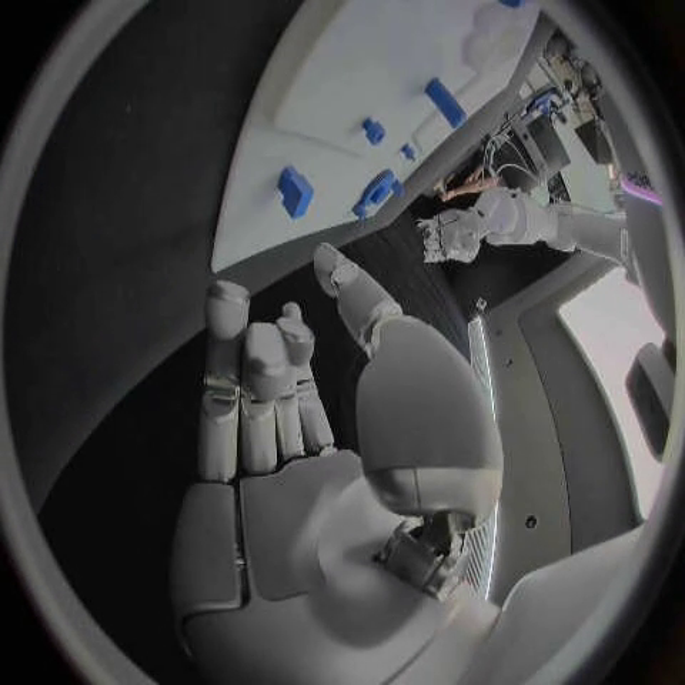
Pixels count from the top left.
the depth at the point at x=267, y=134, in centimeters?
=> 7.9 centimeters
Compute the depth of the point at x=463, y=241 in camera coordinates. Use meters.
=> 0.365 meters
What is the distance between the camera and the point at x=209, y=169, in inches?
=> 3.0 inches
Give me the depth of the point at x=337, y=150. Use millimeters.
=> 126 millimeters
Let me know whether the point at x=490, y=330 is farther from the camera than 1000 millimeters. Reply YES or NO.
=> YES
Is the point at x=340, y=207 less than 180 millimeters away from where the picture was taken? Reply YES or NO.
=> NO
